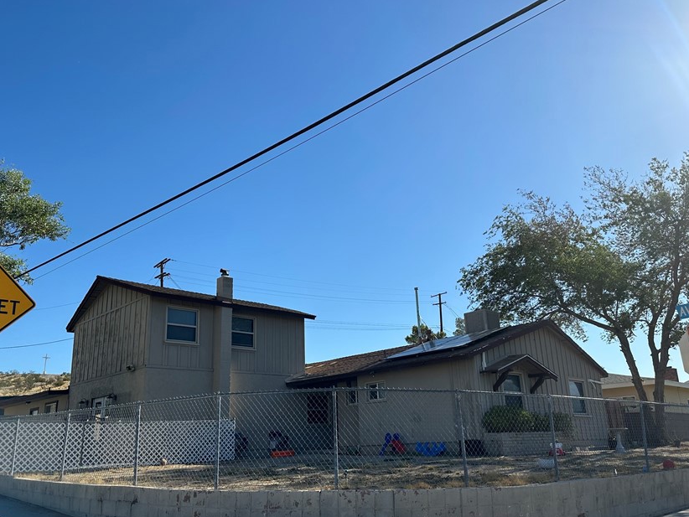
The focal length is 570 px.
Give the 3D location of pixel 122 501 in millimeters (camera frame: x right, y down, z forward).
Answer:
(-3370, 3697, 8477)

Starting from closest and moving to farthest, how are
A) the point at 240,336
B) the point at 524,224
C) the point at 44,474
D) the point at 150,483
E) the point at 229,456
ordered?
the point at 150,483
the point at 44,474
the point at 229,456
the point at 240,336
the point at 524,224

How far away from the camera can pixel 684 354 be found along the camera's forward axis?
23.1 feet

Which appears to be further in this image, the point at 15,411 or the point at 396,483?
the point at 15,411

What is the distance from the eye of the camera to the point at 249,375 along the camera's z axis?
64.0ft

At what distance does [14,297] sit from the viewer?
686cm

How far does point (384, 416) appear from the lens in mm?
17242

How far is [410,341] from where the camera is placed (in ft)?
146

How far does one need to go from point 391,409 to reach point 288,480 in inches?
323

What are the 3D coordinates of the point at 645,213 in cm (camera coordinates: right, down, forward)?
(1074, -159, 2063)

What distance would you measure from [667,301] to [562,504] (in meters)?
16.8

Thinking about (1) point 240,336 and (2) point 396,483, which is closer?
(2) point 396,483

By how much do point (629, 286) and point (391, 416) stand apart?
10.1 metres

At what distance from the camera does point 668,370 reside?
34871mm

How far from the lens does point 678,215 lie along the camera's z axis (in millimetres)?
20284

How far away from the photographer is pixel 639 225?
21.0m

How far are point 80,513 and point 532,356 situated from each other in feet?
46.4

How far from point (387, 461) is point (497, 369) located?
5654mm

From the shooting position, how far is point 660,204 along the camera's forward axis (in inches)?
801

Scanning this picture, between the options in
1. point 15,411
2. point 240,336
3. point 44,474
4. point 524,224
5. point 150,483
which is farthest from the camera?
point 15,411

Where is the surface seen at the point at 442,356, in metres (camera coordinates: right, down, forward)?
(2.82, 2.85, 16.44)

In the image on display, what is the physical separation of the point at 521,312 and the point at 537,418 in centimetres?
789
